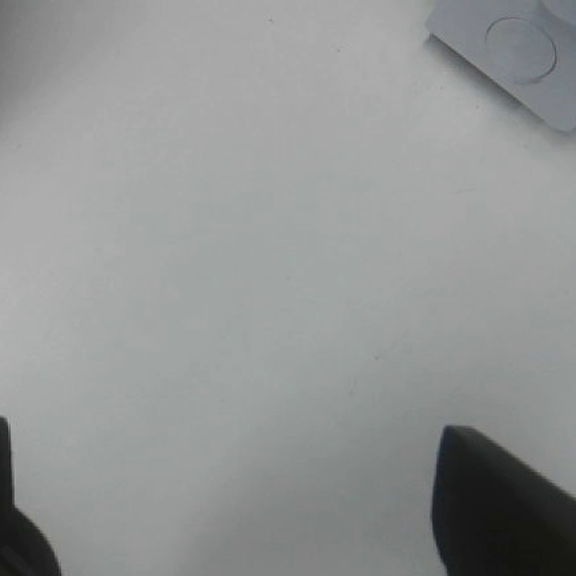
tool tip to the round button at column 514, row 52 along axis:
0.239 m
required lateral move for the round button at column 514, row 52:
right
